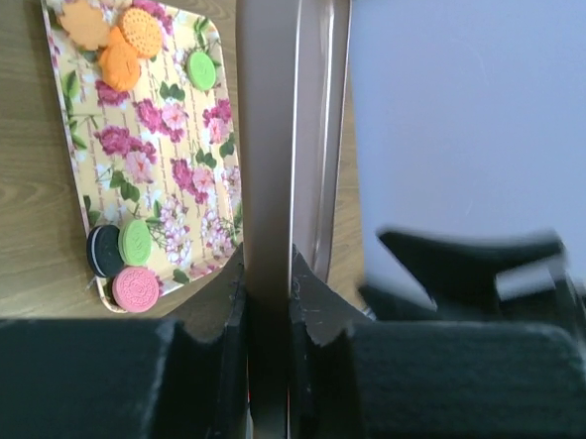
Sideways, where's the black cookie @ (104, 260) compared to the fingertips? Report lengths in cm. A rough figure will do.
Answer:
14 cm left or so.
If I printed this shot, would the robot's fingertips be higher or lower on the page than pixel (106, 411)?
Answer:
The robot's fingertips are higher in the shot.
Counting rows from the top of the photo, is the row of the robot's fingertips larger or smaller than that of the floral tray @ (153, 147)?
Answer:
The row number is larger for the robot's fingertips.
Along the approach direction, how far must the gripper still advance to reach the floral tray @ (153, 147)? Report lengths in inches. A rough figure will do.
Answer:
About 9 in, forward only.
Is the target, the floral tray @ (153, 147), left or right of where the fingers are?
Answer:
Left!
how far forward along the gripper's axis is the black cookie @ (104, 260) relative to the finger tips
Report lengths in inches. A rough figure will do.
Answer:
Approximately 4 in.
